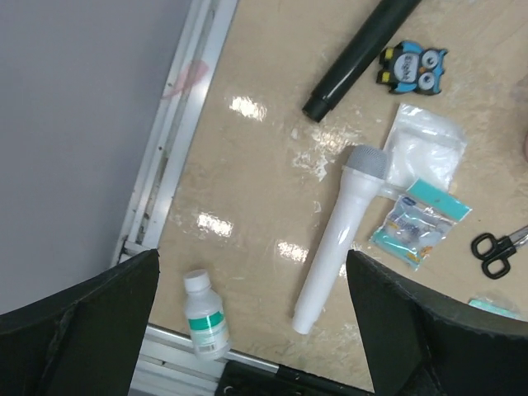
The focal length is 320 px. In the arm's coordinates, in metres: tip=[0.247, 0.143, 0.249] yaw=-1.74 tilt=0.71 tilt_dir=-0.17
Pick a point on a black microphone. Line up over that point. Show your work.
Black microphone: at (389, 16)
Spot straight below the gripper: (258, 193)
Offset right in the image ≈ 0.135 m
Offset up in the image ≈ 0.189 m
Image right, in the arm's axes = (cos(yaw), sin(yaw)) = (cos(-1.74), sin(-1.74)) = (-0.168, -0.986)
Image up, in the arm's axes = (-sin(yaw), cos(yaw)) = (0.986, -0.168)
Move = offset right · image right + offset up · image up = 0.135 · (-0.168, -0.986) + 0.189 · (0.986, -0.168) = (0.164, -0.165) m
Target = tip + move = (0.247, 0.143) + (0.164, -0.165) = (0.411, -0.022) m
Length of the move = √(0.164² + (-0.165)²) = 0.233 m
Lined up to begin with (within 0.02 m)? 0.233 ≥ 0.02, so no
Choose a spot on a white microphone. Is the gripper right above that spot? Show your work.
White microphone: at (364, 176)
Spot straight below the gripper: (258, 193)
Offset right in the image ≈ 0.113 m
Offset up in the image ≈ 0.023 m
Image right, in the arm's axes = (cos(yaw), sin(yaw)) = (cos(-1.74), sin(-1.74)) = (-0.168, -0.986)
Image up, in the arm's axes = (-sin(yaw), cos(yaw)) = (0.986, -0.168)
Move = offset right · image right + offset up · image up = 0.113 · (-0.168, -0.986) + 0.023 · (0.986, -0.168) = (0.004, -0.115) m
Target = tip + move = (0.247, 0.143) + (0.004, -0.115) = (0.251, 0.028) m
Length of the move = √(0.004² + (-0.115)²) = 0.115 m
Lined up (within 0.02 m)? 0.115 ≥ 0.02, so no
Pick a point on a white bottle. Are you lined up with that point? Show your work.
White bottle: at (204, 309)
Spot straight below the gripper: (258, 193)
Offset right in the image ≈ -0.061 m
Offset up in the image ≈ -0.127 m
Image right, in the arm's axes = (cos(yaw), sin(yaw)) = (cos(-1.74), sin(-1.74)) = (-0.168, -0.986)
Image up, in the arm's axes = (-sin(yaw), cos(yaw)) = (0.986, -0.168)
Move = offset right · image right + offset up · image up = -0.061 · (-0.168, -0.986) + (-0.127) · (0.986, -0.168) = (-0.115, 0.081) m
Target = tip + move = (0.247, 0.143) + (-0.115, 0.081) = (0.132, 0.224) m
Length of the move = √((-0.115)² + 0.081²) = 0.141 m
Lined up (within 0.02 m)? 0.141 ≥ 0.02, so no
